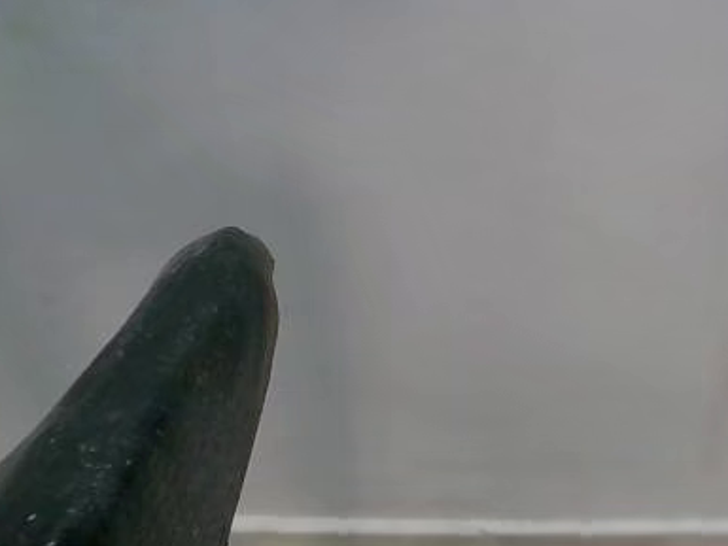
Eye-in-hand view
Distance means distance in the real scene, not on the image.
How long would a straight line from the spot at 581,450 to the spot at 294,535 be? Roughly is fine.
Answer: It comes to 0.34 meters.
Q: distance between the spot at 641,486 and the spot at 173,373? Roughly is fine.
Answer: Best guess: 0.81 meters.
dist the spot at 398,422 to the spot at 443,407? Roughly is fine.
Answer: ~0.05 meters
